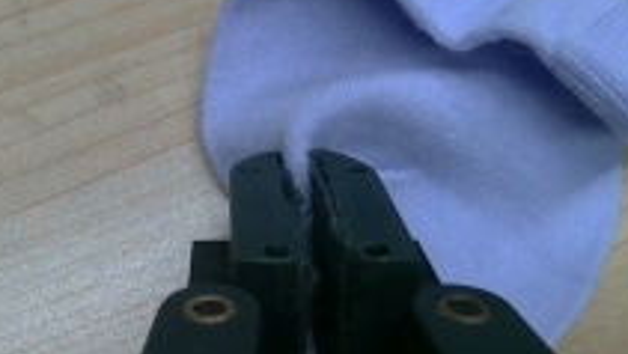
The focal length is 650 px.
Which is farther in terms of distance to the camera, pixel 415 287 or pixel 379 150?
pixel 379 150

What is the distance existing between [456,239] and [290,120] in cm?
3.1

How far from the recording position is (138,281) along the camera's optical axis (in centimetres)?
10.8

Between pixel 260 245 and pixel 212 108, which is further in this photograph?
pixel 212 108

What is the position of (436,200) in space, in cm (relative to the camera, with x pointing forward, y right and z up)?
(10.1, 1.8, -0.4)

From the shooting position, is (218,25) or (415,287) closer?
(415,287)

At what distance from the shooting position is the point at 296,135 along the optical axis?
94 millimetres

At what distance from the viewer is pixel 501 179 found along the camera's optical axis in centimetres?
10.1

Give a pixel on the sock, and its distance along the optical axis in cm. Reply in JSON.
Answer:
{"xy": [474, 7], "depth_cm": 9.6}

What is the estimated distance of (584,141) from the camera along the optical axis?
10.5cm

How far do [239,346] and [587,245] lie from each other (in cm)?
7.1

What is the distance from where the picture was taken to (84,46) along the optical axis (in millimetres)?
121

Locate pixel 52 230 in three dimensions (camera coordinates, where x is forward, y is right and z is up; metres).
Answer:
(0.108, -0.046, -0.009)

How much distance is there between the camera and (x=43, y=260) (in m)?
0.106

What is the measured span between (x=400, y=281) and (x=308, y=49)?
0.139 ft

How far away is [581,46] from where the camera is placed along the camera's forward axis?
0.295 ft

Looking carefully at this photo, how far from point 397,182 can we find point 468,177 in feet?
0.034

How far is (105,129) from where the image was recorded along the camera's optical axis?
11.7cm
